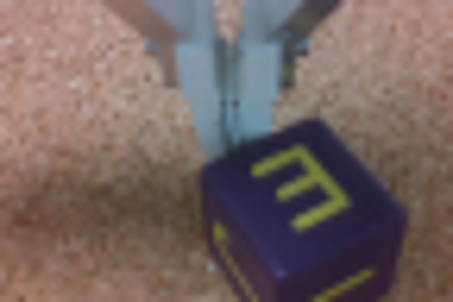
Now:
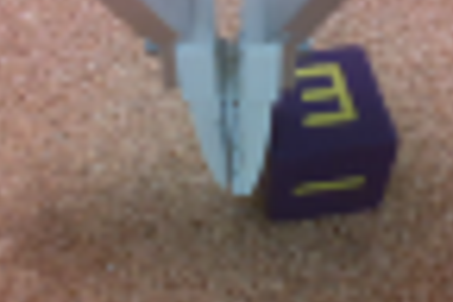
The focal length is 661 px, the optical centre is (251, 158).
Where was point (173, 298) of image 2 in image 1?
out of view
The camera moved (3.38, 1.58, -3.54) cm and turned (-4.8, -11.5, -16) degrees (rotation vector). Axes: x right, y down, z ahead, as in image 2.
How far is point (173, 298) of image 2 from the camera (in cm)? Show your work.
In image 1: out of view, so can't triangulate
Depth ≈ 18.5 cm
